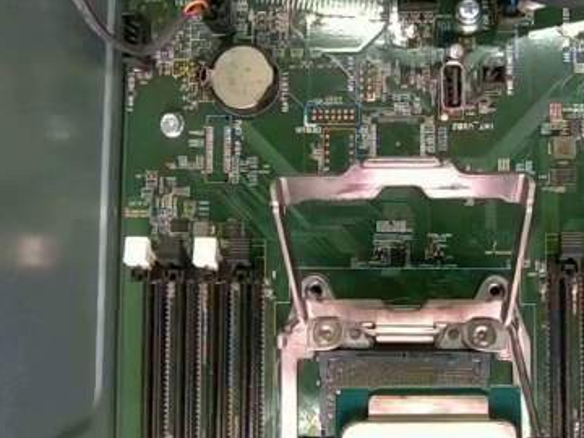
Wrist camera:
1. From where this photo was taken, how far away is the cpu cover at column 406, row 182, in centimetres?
19.5
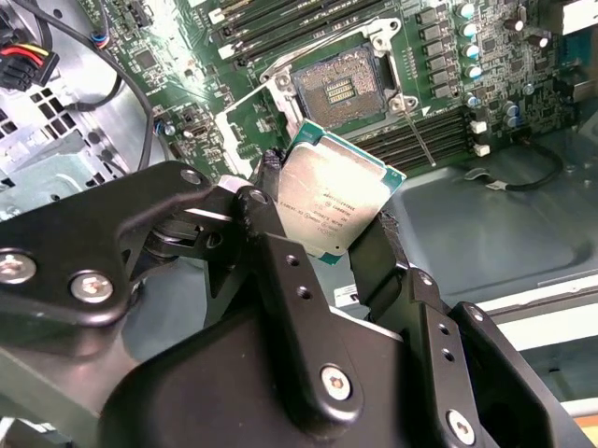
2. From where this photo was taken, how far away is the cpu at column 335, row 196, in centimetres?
14.4
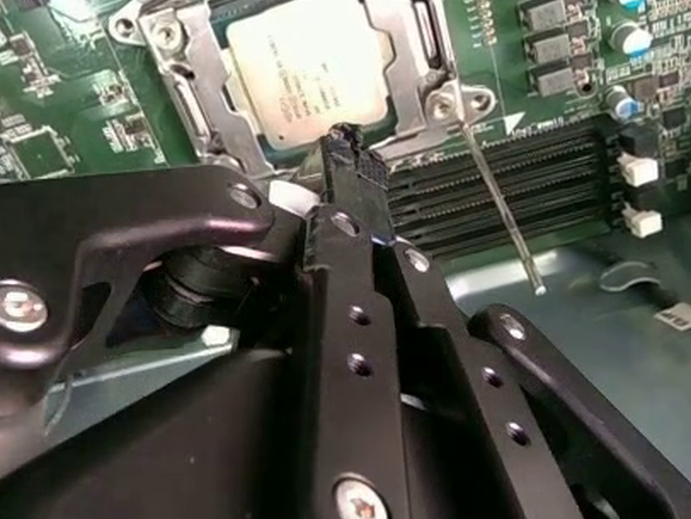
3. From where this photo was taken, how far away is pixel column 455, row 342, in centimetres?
10.2
